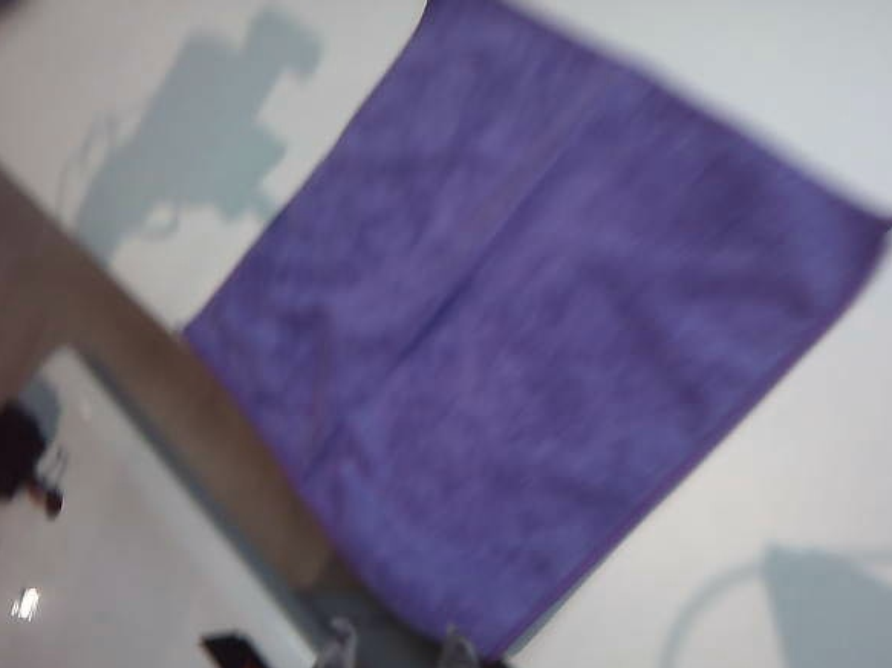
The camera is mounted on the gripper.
How far across, left or right, is the cloth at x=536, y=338 from the jaws?
Answer:
Right by 0.039 meters.
Along the approach axis only, how far from the fingertips to the cloth?
Answer:
Roughly 0.248 meters.
